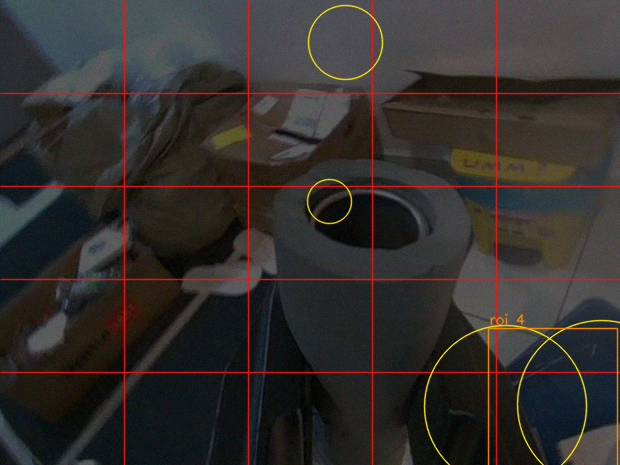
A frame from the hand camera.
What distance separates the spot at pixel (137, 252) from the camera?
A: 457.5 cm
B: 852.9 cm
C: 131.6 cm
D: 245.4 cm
C

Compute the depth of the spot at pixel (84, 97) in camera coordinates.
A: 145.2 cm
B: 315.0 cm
A

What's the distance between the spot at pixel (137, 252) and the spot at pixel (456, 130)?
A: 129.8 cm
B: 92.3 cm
B

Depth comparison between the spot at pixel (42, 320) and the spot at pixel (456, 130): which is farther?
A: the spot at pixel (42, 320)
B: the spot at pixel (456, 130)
A

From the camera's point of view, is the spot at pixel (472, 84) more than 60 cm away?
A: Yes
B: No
A

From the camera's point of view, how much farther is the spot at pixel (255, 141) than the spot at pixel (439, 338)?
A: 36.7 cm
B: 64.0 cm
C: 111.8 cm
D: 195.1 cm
C

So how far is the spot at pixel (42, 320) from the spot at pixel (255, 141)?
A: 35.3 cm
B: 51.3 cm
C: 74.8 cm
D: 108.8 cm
C

